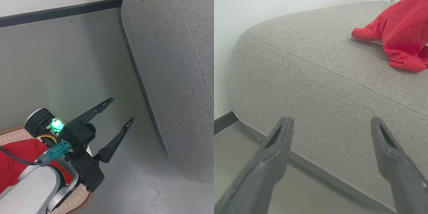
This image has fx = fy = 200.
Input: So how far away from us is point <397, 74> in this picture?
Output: 13.6 inches.
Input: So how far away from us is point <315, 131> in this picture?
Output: 15.2 inches.
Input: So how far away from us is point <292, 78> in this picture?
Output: 14.5 inches.
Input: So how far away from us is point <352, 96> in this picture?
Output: 13.2 inches.
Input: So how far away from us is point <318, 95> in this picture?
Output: 14.0 inches.
